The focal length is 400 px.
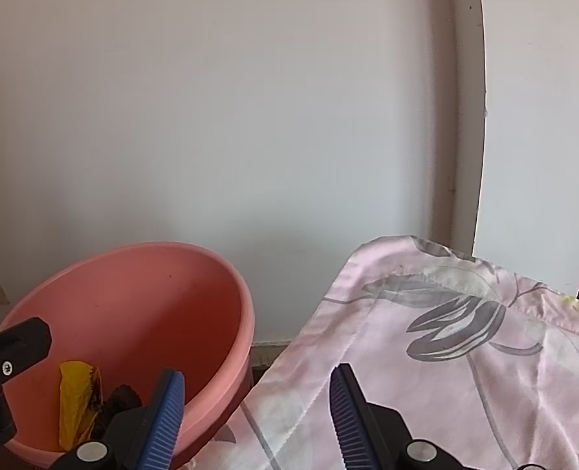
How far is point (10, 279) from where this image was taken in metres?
0.759

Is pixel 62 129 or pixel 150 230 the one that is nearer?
pixel 62 129

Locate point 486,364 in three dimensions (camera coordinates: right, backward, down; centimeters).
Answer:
(13.6, -23.7, 8.5)

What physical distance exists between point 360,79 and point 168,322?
17.52 inches

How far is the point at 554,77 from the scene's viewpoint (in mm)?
443

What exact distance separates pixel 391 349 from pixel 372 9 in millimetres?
489

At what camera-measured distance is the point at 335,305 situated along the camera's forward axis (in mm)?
306

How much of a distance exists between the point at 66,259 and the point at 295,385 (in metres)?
0.682

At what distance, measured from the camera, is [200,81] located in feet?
1.880

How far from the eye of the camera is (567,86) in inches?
17.57

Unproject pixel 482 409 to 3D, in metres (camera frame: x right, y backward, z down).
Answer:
(0.123, -0.210, 0.105)

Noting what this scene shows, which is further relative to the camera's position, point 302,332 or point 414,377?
point 302,332

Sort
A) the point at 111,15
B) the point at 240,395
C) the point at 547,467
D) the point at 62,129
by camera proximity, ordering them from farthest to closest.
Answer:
the point at 62,129 → the point at 111,15 → the point at 240,395 → the point at 547,467

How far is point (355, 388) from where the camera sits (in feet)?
0.336

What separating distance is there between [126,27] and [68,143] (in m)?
0.231

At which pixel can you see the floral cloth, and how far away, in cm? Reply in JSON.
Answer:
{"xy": [480, 428], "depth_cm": 19.8}

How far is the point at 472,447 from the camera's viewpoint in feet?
0.620

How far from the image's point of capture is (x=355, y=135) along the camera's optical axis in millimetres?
617
